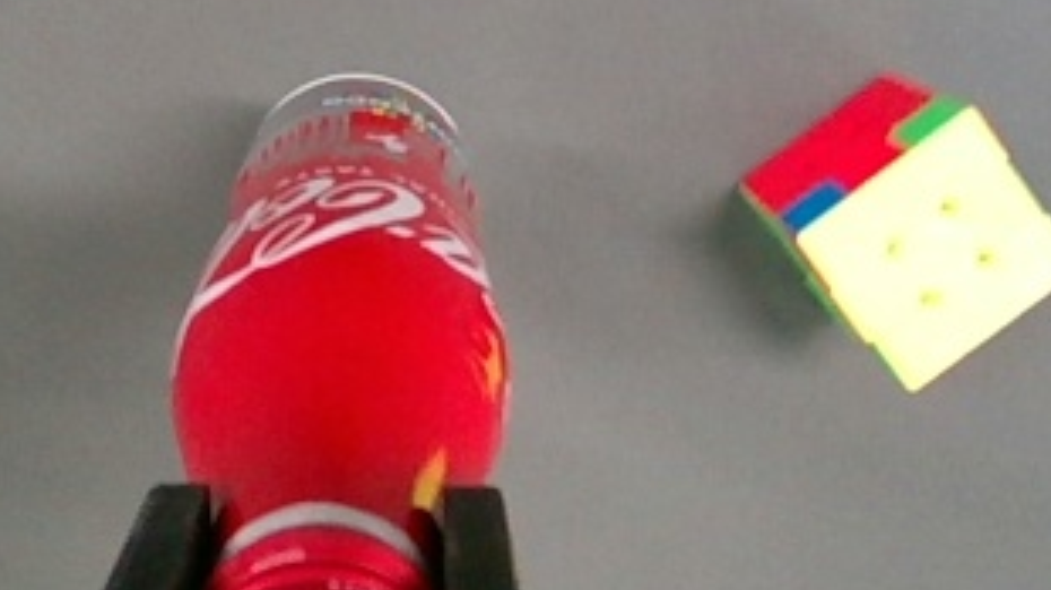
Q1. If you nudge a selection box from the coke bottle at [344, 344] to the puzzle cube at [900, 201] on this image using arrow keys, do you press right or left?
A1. Right.

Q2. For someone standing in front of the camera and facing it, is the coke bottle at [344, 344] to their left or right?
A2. Right.

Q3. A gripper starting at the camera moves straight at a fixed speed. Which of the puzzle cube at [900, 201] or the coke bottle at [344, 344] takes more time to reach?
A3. The puzzle cube.

